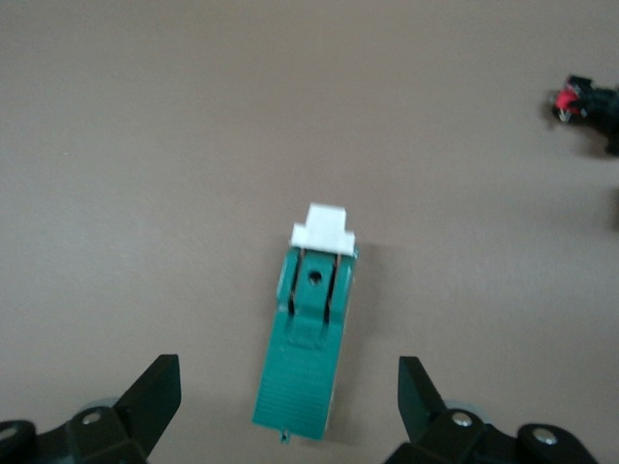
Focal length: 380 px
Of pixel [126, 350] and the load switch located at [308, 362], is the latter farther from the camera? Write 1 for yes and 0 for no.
0
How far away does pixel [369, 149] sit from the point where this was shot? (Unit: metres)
Roughly 0.293 m.
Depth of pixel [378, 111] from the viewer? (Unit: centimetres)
Roughly 30.2 cm.
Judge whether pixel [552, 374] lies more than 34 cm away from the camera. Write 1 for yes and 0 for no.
0
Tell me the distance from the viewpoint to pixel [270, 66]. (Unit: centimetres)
Roughly 32.2 cm.
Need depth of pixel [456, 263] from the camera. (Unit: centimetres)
The camera is 26.4 cm from pixel [456, 263].
